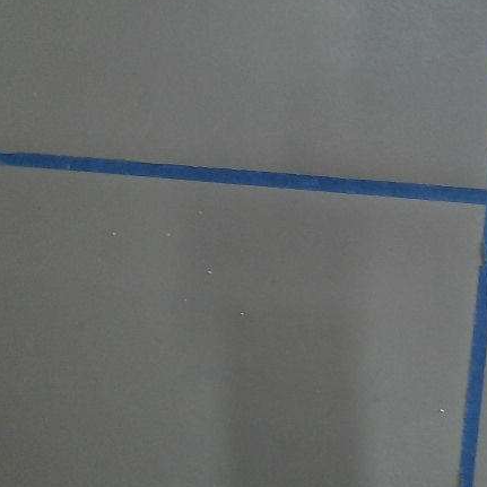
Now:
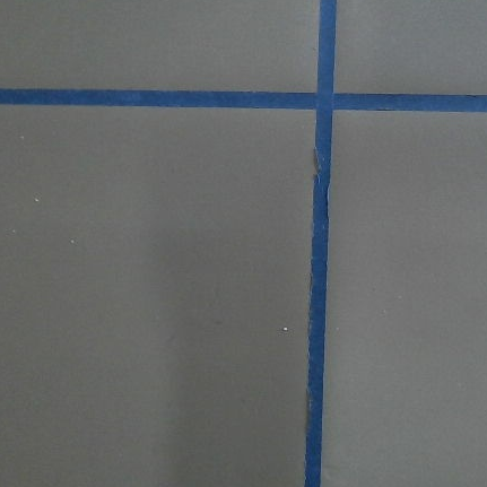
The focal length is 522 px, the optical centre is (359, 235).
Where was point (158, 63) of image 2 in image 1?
[337, 152]
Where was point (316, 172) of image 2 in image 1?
[482, 264]
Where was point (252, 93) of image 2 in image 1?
[425, 185]
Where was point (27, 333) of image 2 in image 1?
[193, 399]
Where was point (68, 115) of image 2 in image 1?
[246, 194]
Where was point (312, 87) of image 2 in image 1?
[483, 184]
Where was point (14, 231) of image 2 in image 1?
[186, 300]
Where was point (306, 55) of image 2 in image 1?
[479, 154]
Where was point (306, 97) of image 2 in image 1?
[477, 193]
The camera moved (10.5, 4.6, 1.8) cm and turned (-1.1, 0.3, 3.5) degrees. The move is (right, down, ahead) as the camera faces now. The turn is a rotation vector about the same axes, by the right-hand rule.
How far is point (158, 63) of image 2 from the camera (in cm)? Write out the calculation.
Same point in image 1: (337, 152)
Lens distortion: small
Corrected for the turn = (337, 152) rotated by (1.1, -0.3, -3.5) degrees = (329, 143)
Disparity in x = 329 - 158 = 171 px
Pixels from centre = 329 - 359 = -30 px
Depth = (focal length × move right - pixels from centre × move ahead) / disparity = (522 × 10.5 - (-30) × 1.8) / 171 = (5481 - (-54)) / 171 = 5535 / 171 = 32.4 cm
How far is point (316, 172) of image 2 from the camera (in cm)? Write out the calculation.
Same point in image 1: (482, 264)
Lens distortion: small
Corrected for the turn = (482, 264) rotated by (1.1, -0.3, -3.5) degrees = (480, 246)
Disparity in x = 480 - 316 = 164 px
Pixels from centre = 480 - 359 = 121 px
Depth = (focal length × move right - pixels from centre × move ahead) / disparity = (522 × 10.5 - 121 × 1.8) / 164 = (5481 - 217.8) / 164 = 5263.2 / 164 = 32.1 cm
